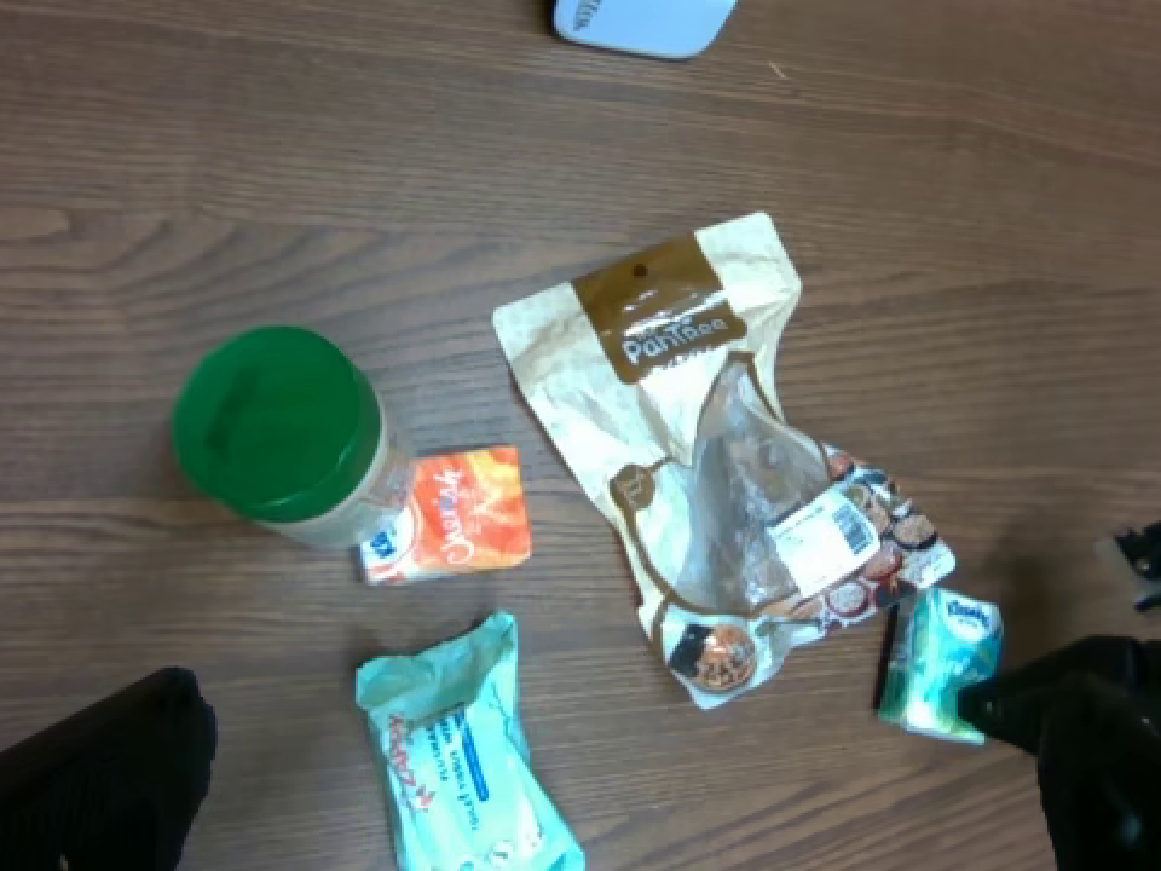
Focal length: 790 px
[request] Should a person facing the camera turn left to look at the grain pouch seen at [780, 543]?
[reply] Yes.
[request] Copying the photo's arrangement of the grain pouch and the green-lidded jar onto a shelf, which side would the green-lidded jar occupy, right or left?
[reply] Left.
[request] Hit the green-lidded jar from its right side, as seen in the image: would it move toward the picture's middle?
[reply] No.
